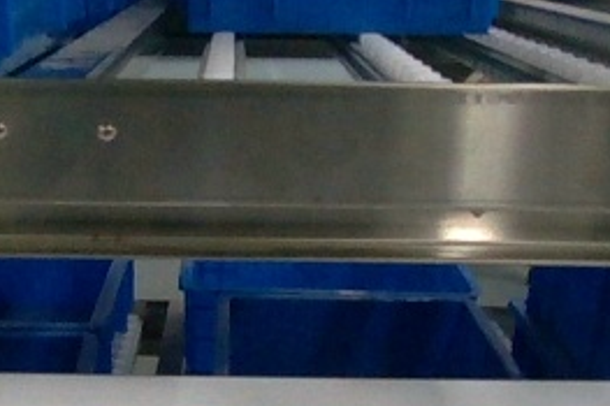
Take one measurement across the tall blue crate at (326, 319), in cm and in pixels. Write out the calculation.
True size ≈ 40.2 cm
Opposite edges: (185, 317), (489, 322)
Size in pixels = √((489 − 185)² + (322 − 317)²) = 304 px
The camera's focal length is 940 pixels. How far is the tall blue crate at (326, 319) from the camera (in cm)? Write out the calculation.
Distance from the camera = focal length × true size / size in pixels = 940 × 40.2 / 304 = 124.3 cm
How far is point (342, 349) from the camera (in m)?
1.268
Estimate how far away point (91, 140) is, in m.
0.501
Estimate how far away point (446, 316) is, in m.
1.247
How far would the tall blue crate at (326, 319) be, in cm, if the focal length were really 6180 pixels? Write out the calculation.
Distance from the camera = focal length × true size / size in pixels = 6180 × 40.2 / 304 = 817.2 cm
